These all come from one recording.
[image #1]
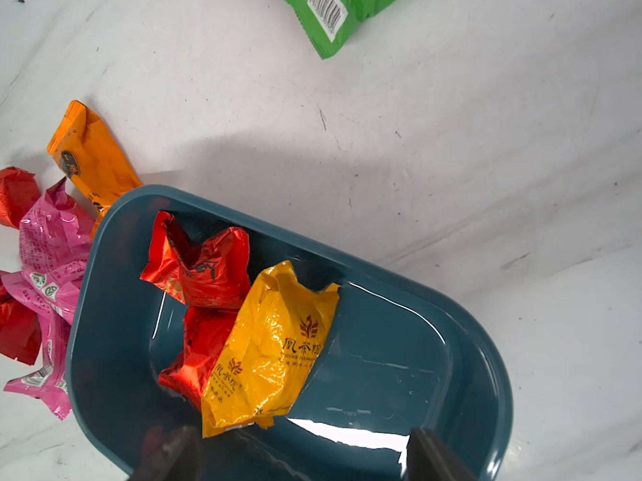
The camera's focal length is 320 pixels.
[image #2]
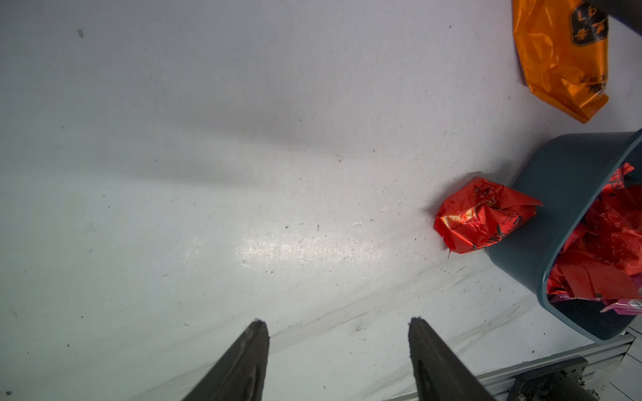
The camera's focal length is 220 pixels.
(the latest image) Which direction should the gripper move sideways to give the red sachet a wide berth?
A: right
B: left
B: left
